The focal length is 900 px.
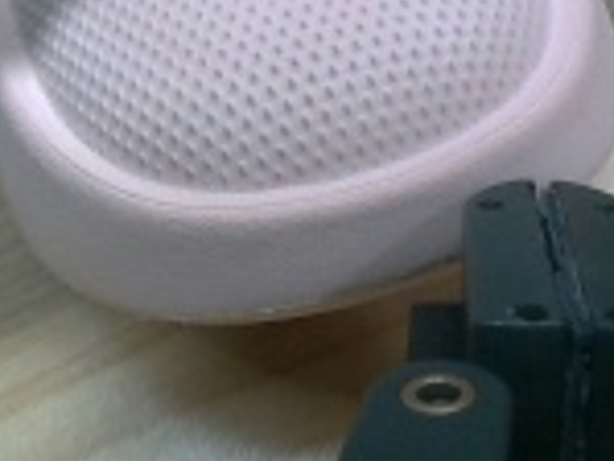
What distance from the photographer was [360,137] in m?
0.104

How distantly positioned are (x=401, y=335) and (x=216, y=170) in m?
0.045

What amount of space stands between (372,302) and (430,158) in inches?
1.64

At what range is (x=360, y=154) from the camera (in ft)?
0.340

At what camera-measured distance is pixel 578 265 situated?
84 millimetres

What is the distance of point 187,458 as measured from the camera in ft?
0.422

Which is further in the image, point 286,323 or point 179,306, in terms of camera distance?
point 286,323

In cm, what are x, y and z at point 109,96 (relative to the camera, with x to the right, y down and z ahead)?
(-2.2, -1.5, 11.0)

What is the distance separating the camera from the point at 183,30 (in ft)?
0.365

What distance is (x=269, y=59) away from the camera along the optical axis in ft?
0.351

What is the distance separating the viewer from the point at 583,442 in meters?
0.077

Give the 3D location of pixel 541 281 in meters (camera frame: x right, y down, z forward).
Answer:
(0.022, 0.005, 0.082)

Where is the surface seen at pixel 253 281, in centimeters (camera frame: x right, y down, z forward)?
(-0.6, 0.6, 10.6)

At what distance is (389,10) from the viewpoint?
108 mm

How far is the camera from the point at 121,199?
4.12 inches

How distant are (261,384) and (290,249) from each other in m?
0.036

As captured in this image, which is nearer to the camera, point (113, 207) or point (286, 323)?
point (113, 207)

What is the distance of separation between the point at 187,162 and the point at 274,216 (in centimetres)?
1.2

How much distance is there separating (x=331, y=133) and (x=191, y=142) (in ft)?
0.052

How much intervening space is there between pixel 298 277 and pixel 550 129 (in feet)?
0.110
